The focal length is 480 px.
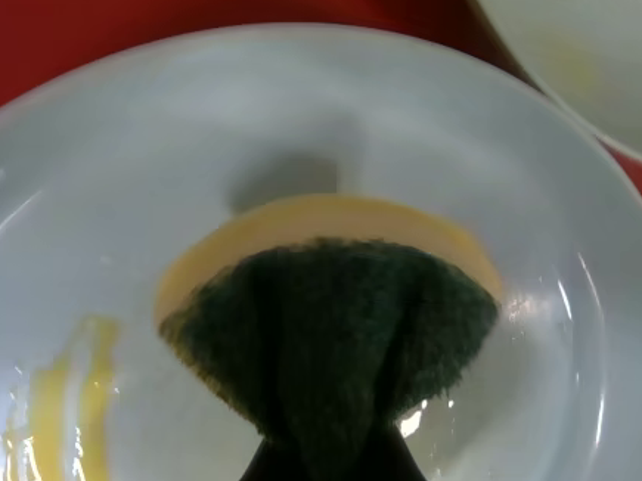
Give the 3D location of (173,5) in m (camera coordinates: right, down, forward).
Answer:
(-0.029, -0.046, 0.095)

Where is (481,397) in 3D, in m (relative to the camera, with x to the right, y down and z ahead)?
(0.044, 0.043, 0.129)

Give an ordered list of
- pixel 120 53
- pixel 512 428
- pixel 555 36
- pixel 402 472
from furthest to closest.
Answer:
pixel 512 428 → pixel 555 36 → pixel 120 53 → pixel 402 472

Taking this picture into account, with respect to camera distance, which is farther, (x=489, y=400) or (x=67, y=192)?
(x=489, y=400)

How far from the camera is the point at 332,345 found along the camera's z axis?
8.2cm

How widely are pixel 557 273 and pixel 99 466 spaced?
0.122 metres

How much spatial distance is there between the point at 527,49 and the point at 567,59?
1.2 cm

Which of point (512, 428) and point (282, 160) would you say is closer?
point (282, 160)

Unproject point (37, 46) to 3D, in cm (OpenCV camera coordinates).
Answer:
(-5.4, -3.7, 9.2)

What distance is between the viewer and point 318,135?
0.105 m

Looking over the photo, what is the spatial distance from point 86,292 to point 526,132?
0.102 m

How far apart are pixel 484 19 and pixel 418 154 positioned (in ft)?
0.108

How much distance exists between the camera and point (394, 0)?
0.103m

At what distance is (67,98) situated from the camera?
89 mm

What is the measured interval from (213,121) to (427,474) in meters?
0.107

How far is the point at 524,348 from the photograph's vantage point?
0.423 ft

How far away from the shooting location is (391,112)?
10.3cm

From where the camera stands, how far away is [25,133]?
92 millimetres

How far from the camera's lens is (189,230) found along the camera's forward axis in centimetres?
10.5

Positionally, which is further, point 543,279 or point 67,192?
point 543,279

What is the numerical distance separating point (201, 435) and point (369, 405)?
5.6cm

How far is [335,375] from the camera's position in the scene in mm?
79

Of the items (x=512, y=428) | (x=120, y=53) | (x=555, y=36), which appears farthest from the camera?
(x=512, y=428)
